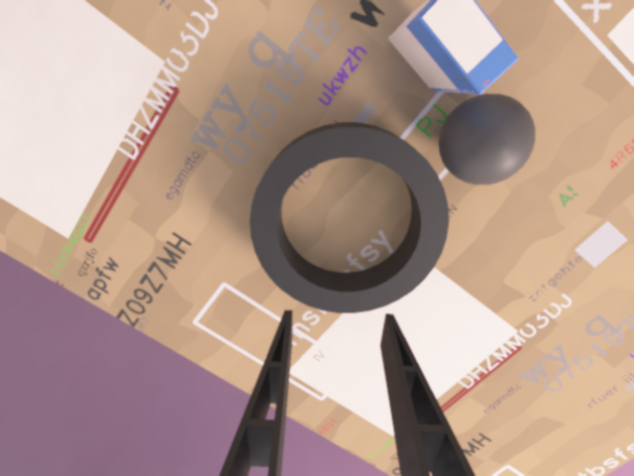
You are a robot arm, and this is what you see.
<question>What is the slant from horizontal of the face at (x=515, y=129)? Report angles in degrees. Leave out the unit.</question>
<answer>24</answer>
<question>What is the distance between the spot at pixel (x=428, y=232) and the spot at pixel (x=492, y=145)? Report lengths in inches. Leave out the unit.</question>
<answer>2</answer>
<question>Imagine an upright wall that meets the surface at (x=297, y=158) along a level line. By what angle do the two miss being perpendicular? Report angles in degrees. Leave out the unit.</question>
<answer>0</answer>
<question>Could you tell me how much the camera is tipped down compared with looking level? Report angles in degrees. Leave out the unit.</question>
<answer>67</answer>
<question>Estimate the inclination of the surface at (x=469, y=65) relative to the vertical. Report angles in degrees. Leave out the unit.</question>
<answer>89</answer>
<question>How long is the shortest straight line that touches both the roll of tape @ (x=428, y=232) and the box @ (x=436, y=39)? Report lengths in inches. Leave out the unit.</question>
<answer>1</answer>
